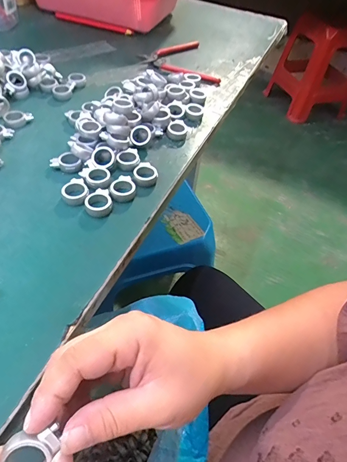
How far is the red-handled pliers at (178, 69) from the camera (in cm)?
55.8
